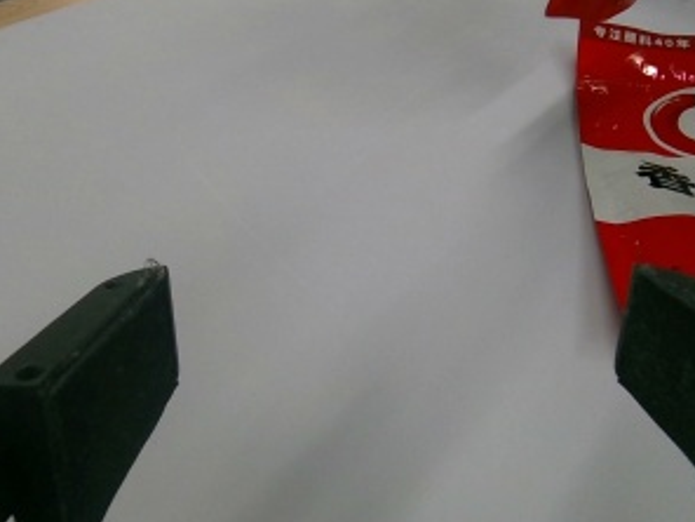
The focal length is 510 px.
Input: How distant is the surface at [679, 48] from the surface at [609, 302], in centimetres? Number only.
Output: 19.3
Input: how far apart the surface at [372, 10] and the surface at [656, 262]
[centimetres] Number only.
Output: 25.3
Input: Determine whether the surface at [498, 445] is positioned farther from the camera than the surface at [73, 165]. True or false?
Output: false
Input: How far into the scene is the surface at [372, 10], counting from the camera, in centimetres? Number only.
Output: 35.1
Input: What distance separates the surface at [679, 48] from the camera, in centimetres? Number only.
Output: 29.7
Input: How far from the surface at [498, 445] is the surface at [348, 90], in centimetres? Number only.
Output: 20.5
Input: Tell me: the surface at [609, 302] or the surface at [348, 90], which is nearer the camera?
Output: surface at [609, 302]
